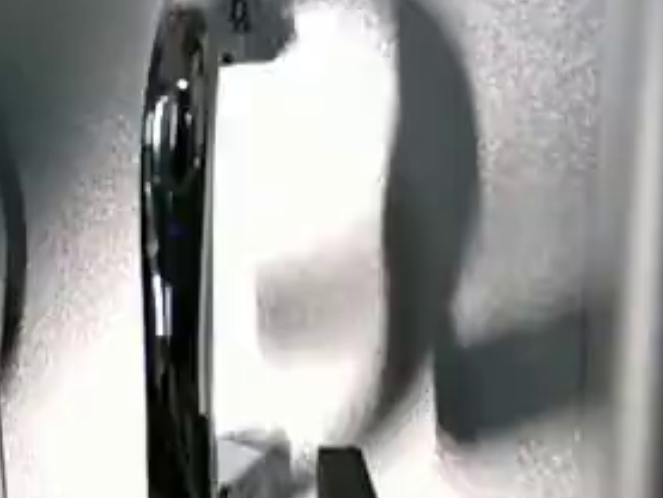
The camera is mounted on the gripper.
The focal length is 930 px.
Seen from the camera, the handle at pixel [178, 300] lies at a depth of 13.8 centimetres.
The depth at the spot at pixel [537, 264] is 16.1 centimetres.
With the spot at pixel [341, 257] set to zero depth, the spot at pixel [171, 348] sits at -3.5 centimetres.
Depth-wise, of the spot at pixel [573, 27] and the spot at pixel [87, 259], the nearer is the spot at pixel [573, 27].
